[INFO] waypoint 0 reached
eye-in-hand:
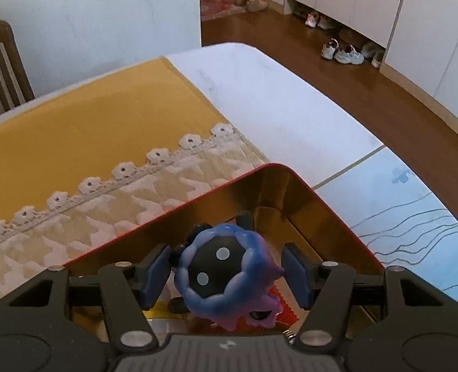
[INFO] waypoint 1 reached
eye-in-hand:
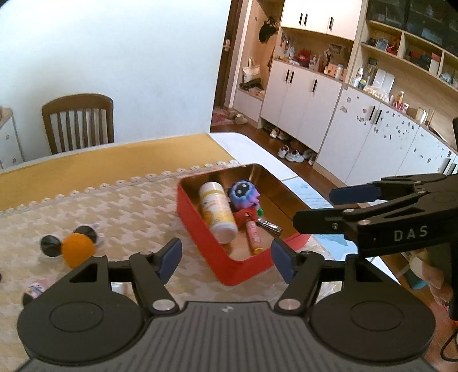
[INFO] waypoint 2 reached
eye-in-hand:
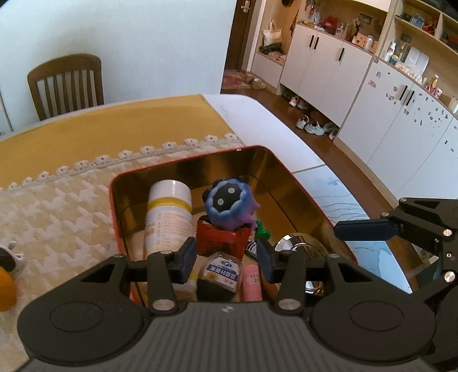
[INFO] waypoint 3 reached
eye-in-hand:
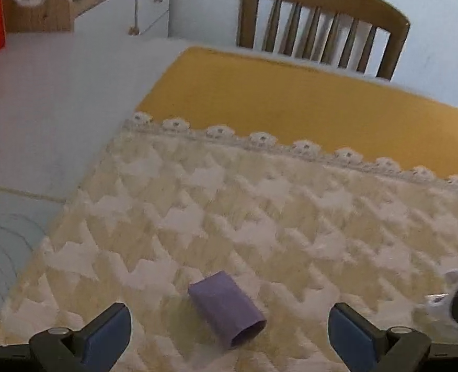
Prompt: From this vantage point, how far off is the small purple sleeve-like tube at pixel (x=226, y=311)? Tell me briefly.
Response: Around 17 cm.

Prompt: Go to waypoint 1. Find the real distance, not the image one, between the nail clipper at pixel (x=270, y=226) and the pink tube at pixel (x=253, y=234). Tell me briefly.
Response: 5 cm

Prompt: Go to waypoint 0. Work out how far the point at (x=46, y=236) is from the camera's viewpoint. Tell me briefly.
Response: 23 cm or so.

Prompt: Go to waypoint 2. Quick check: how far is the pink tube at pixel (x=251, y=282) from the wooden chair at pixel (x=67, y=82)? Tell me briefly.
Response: approx 110 cm

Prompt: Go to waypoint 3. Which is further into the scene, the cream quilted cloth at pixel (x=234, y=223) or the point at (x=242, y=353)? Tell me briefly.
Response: The cream quilted cloth at pixel (x=234, y=223) sits farther back.

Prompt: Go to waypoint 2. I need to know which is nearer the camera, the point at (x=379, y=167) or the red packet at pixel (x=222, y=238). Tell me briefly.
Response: The red packet at pixel (x=222, y=238), by the look of it.

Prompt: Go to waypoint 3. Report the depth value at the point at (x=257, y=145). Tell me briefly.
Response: Depth: 30 cm.

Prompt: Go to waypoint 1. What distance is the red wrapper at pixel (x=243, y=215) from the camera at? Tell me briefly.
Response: Close to 36 cm.

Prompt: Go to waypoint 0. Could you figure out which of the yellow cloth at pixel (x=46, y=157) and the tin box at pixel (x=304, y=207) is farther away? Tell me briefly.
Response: My answer is the yellow cloth.

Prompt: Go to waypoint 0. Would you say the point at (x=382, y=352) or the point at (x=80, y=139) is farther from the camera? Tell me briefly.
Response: The point at (x=80, y=139) lies farther out.

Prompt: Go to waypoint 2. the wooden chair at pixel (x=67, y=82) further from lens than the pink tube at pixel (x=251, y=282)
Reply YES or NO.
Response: YES

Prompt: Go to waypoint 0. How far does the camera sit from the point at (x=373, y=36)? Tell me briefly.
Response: Maybe 163 cm.

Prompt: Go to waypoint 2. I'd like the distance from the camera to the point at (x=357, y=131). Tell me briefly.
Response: That's 160 cm.

